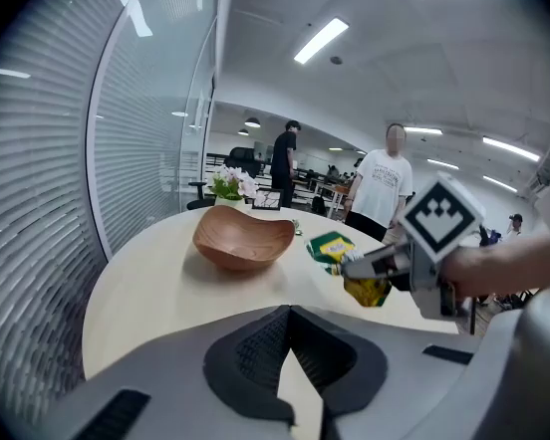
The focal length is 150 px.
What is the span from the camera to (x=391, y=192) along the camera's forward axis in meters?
0.987

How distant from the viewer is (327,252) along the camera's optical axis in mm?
237

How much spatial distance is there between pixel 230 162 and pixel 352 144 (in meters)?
3.656

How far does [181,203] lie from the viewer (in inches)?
55.44

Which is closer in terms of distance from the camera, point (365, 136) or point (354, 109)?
point (354, 109)

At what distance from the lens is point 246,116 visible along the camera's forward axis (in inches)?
137.58

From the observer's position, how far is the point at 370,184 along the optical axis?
1.077m

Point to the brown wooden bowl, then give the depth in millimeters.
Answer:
[243,240], 412 millimeters

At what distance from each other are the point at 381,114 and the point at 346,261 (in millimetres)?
5442

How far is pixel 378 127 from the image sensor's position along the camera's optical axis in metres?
3.641

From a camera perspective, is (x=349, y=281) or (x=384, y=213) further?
(x=384, y=213)

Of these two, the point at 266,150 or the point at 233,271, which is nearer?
the point at 233,271

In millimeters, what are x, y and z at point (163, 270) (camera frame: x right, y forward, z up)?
(-239, 274, -101)

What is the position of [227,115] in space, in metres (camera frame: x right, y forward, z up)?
(-1.199, 3.357, 2.599)

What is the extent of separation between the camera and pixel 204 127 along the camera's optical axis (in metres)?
2.586

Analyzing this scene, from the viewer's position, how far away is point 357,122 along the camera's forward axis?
3484 millimetres

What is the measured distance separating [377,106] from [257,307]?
541.1cm

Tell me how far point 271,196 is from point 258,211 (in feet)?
0.334
